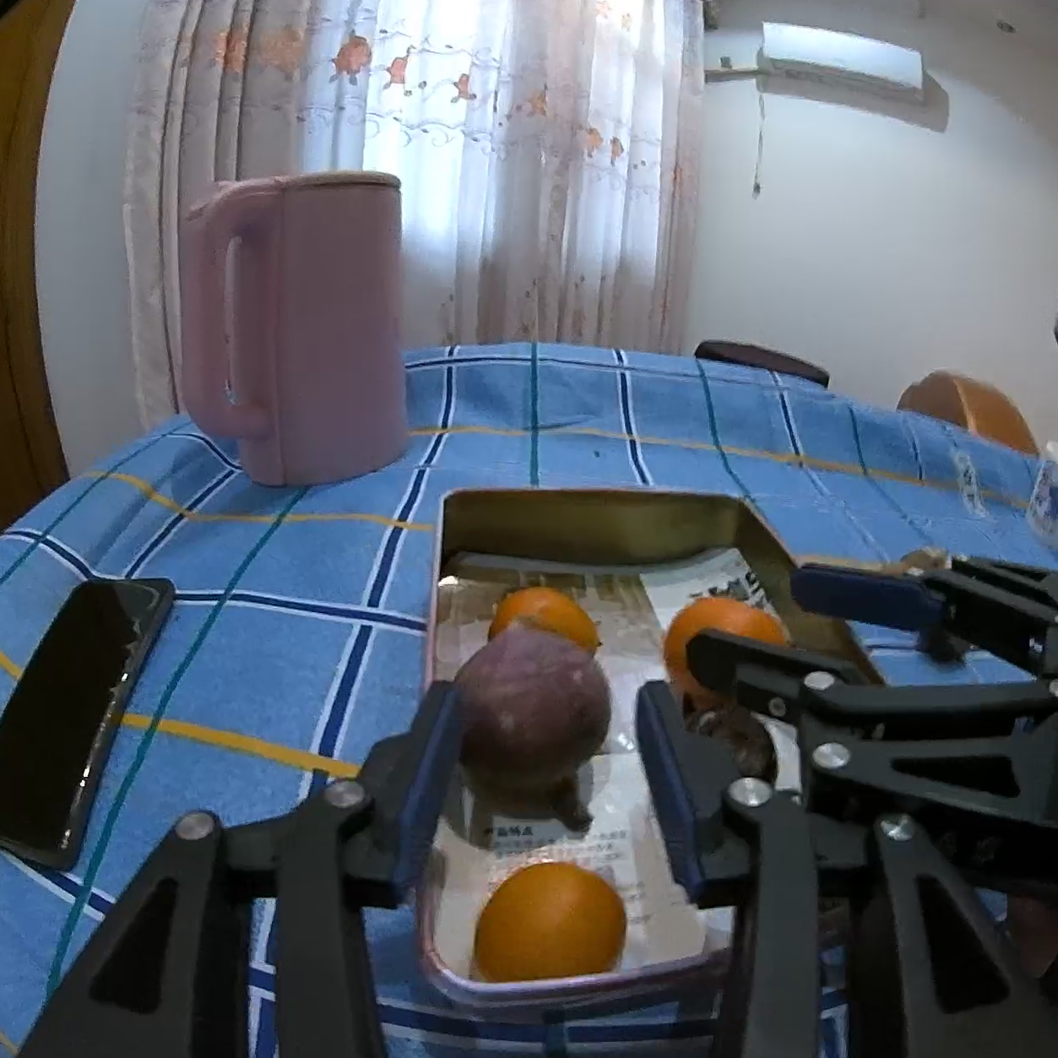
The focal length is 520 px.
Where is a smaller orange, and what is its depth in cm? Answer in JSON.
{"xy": [540, 606], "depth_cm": 18.8}
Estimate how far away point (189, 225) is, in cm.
18.3
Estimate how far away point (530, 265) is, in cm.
125.5
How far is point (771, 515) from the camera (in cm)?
33.6
